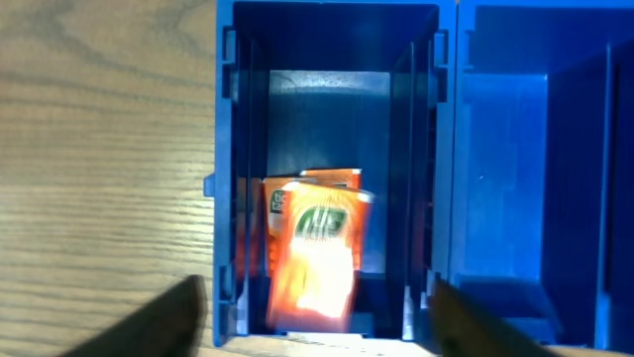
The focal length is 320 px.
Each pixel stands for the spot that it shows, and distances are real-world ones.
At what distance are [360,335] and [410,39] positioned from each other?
15.7 centimetres

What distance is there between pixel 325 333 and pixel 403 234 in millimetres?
70

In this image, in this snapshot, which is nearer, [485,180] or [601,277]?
[601,277]

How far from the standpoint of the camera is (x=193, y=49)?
0.22 m

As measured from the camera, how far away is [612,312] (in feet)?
0.53

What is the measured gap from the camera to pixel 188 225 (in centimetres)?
21.8

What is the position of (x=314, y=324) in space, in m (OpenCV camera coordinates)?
(0.002, 0.081, 0.179)

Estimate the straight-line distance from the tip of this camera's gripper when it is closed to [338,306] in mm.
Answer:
90

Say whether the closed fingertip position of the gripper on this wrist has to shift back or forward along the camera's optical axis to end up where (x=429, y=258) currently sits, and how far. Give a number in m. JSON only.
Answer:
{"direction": "forward", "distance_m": 0.038}

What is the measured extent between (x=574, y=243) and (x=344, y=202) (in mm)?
133

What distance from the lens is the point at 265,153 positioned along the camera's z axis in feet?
0.67

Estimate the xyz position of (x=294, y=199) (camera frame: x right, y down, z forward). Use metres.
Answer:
(-0.009, 0.011, 0.179)

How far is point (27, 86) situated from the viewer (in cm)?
22.0

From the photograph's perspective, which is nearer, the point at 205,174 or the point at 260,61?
the point at 260,61

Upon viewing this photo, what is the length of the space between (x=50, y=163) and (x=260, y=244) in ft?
0.54

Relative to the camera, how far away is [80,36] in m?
0.22

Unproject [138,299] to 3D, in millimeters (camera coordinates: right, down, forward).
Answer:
(-119, 83, 220)

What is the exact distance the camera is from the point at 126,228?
21.9 cm

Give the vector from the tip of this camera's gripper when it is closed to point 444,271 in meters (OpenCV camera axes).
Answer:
(0.053, 0.001, 0.031)

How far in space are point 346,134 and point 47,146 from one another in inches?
8.11

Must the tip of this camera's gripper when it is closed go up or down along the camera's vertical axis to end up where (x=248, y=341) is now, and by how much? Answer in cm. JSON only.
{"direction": "down", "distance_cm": 7.4}

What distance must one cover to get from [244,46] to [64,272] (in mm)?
203

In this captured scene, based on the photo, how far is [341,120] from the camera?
0.21 m

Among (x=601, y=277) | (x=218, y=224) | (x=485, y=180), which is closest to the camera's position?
(x=218, y=224)

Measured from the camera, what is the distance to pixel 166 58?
0.712 feet

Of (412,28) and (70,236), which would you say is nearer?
(412,28)

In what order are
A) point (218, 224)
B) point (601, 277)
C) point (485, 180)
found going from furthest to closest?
point (485, 180) → point (601, 277) → point (218, 224)
